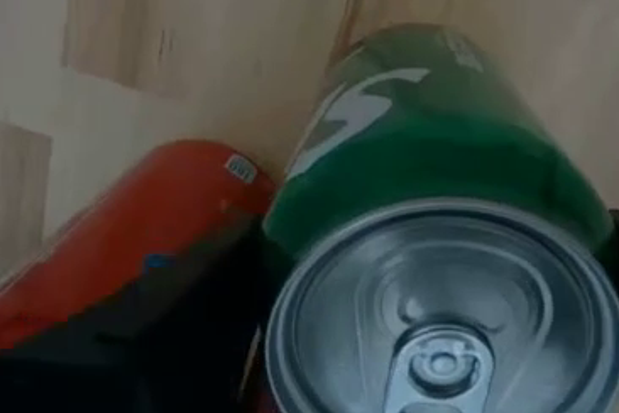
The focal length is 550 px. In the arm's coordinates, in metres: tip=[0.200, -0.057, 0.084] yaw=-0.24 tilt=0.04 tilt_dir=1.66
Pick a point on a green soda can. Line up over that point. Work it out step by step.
Green soda can: at (445, 341)
Going straight down, the gripper lands at: (419, 239)
Gap right in the picture ≈ 0.001 m
Gap up in the picture ≈ 0.000 m
Picture right, in the arm's axes = (cos(yaw), sin(yaw)) = (cos(-0.24), sin(-0.24)) = (0.971, -0.238)
Picture up, in the arm's axes = (-sin(yaw), cos(yaw)) = (0.238, 0.971)
Move = gap right · picture right + gap up · picture up = 0.001 · (0.971, -0.238) + 0.000 · (0.238, 0.971) = (0.001, 0.000) m
Target = tip + move = (0.200, -0.057) + (0.001, 0.000) = (0.201, -0.057) m
Length of the move = √(0.001² + 0.000²) = 0.001 m
Lined up before the move (within 0.02 m)? 0.001 < 0.02, so yes
